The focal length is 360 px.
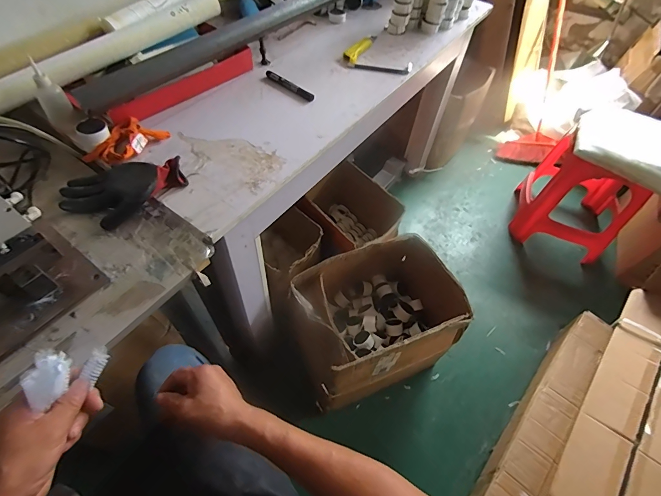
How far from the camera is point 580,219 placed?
180.4 centimetres

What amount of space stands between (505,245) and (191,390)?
1528 millimetres

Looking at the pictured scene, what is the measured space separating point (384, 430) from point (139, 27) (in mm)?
1301

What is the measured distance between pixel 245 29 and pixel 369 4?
58.2 cm

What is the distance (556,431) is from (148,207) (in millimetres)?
1177

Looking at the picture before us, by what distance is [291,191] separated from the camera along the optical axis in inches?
29.14

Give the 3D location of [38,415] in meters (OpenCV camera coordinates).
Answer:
(-0.312, 0.180, 0.381)

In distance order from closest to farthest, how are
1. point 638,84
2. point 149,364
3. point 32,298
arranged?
point 32,298, point 149,364, point 638,84

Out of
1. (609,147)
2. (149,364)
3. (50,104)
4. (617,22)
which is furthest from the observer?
(617,22)

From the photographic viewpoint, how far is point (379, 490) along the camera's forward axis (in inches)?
15.18

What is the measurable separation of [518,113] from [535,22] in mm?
520

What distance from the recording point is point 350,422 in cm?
118.5

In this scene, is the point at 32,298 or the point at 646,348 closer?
the point at 32,298

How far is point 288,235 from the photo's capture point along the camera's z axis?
4.465 feet

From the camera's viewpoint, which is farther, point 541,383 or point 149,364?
point 541,383

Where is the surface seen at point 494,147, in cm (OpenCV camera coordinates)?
(90.4, -55.3, 196.0)

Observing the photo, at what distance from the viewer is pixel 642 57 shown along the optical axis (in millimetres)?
1777

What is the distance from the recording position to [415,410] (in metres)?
1.164

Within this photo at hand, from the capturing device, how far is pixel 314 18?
1.111 m

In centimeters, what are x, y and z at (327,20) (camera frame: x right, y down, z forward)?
(-0.8, -70.9, 111.0)

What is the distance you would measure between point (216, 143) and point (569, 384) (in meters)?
1.189

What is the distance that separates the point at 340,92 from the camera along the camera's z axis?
0.872 metres

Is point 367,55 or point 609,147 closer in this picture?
point 367,55
